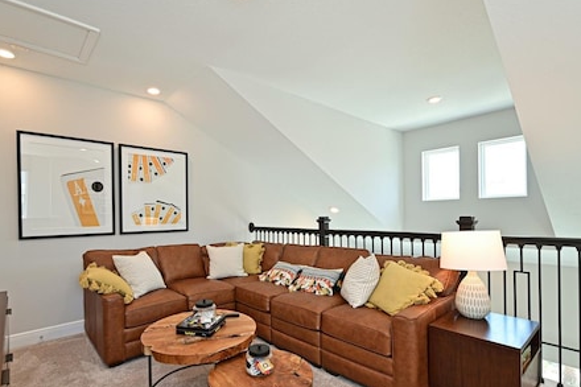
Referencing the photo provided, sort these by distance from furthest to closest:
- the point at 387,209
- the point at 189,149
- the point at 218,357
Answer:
the point at 387,209
the point at 189,149
the point at 218,357

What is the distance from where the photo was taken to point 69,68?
307 cm

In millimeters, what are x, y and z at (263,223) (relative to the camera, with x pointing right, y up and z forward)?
(-440, -494, 5016)

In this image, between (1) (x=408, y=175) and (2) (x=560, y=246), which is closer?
(2) (x=560, y=246)

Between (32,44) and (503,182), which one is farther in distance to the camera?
(503,182)

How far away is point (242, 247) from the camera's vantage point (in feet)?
13.0

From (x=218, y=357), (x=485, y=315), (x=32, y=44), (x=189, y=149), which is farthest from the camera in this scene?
(x=189, y=149)

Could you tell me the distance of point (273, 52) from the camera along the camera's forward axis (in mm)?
2895

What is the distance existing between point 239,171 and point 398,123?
2538mm

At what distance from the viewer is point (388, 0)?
7.41 feet

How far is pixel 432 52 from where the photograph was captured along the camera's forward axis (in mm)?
2949

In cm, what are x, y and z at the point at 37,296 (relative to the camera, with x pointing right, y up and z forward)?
(-248, -102, 295)

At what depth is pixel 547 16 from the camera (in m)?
1.94

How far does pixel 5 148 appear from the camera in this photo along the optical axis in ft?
9.53

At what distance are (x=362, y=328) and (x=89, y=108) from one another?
11.5 feet

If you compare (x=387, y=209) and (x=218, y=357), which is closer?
(x=218, y=357)

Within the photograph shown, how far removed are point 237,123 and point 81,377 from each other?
2921 millimetres

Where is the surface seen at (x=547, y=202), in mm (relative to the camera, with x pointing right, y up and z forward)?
(2616, -114, 3504)

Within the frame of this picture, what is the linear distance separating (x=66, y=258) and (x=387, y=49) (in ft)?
12.1

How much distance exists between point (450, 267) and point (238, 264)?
7.77ft

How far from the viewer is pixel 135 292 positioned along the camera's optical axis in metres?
2.87

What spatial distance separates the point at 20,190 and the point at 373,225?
4.66 meters

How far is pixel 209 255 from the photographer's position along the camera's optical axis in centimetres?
379
